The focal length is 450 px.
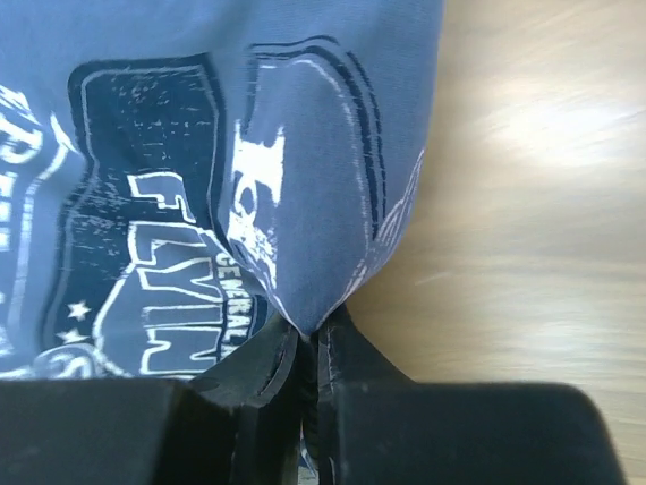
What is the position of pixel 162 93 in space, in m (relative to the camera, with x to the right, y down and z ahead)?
(-0.052, -0.048, 0.145)

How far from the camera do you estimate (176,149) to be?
0.481ft

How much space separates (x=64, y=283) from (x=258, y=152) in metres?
0.097

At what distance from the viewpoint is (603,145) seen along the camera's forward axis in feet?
0.416

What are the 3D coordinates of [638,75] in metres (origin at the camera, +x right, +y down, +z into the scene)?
(0.088, -0.046, 0.121)

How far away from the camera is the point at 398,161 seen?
0.404 ft

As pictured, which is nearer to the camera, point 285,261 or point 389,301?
point 285,261

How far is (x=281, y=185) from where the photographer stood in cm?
11.4

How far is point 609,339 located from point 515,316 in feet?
0.096

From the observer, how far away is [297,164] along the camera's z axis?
113mm

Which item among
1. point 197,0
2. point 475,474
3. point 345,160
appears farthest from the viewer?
point 197,0

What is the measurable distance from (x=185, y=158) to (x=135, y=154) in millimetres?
18

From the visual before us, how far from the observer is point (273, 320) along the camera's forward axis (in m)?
0.114

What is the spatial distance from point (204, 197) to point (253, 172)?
37 mm

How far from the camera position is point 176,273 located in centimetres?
15.5

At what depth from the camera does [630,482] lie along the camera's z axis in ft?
0.479

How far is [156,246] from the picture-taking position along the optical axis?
0.155 meters

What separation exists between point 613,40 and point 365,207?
8.3 centimetres

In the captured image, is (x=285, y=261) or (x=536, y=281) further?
(x=536, y=281)

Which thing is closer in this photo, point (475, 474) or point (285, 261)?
point (475, 474)

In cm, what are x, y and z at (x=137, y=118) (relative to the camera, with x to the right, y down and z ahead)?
(-6.1, -4.1, 14.7)

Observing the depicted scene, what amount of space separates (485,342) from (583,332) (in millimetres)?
30

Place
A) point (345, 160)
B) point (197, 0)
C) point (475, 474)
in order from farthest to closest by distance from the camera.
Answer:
1. point (197, 0)
2. point (345, 160)
3. point (475, 474)
